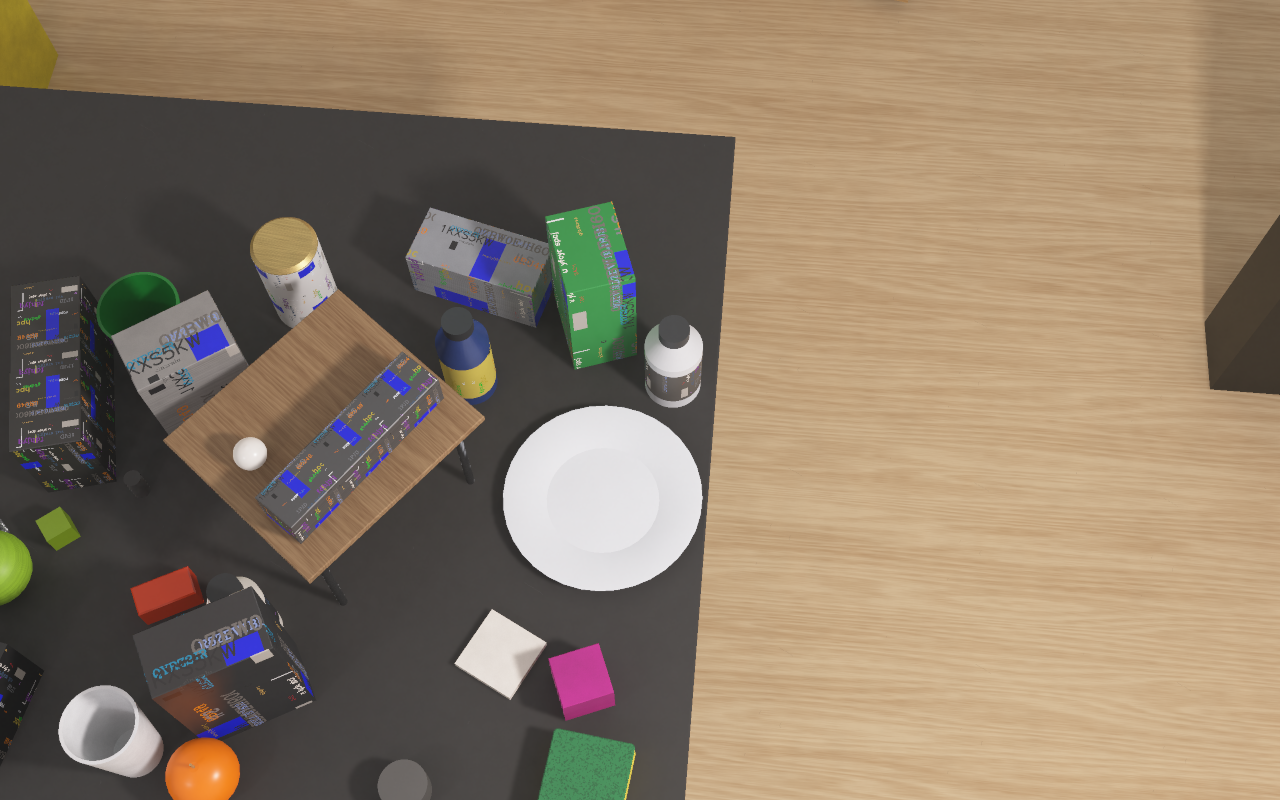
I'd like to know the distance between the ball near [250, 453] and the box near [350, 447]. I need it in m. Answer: About 0.09 metres.
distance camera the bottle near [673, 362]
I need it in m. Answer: About 1.41 metres.
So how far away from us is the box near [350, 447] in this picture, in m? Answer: About 1.27 metres.
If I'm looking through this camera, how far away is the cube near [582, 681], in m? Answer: About 1.32 metres.
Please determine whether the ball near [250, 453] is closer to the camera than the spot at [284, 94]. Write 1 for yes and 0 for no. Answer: 1
